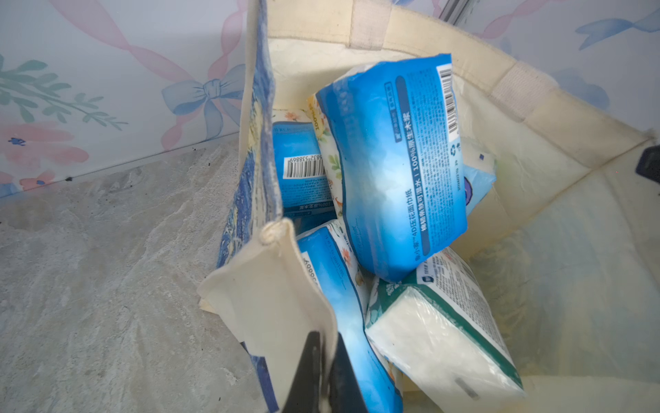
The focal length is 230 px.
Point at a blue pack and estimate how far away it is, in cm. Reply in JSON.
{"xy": [383, 115], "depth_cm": 13.0}
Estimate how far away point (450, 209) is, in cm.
15.9
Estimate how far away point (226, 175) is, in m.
0.388
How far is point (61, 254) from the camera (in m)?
0.292
